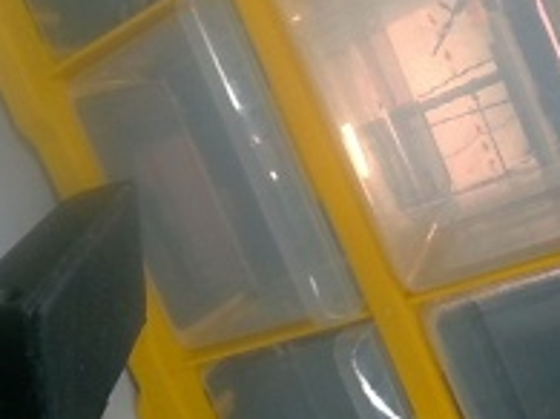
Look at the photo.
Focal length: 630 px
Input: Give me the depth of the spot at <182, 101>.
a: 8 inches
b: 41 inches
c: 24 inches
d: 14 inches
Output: a: 8 inches
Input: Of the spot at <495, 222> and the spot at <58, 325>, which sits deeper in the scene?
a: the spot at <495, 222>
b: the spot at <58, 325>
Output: a: the spot at <495, 222>
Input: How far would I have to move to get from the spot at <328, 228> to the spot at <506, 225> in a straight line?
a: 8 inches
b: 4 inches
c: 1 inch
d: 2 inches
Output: d: 2 inches
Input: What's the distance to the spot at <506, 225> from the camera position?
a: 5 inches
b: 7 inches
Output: b: 7 inches
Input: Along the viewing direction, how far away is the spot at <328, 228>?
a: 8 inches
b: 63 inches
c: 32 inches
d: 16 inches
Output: a: 8 inches
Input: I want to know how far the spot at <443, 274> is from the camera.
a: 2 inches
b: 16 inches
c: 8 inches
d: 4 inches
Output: c: 8 inches
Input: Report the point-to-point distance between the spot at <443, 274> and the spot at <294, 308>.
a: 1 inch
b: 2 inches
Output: b: 2 inches
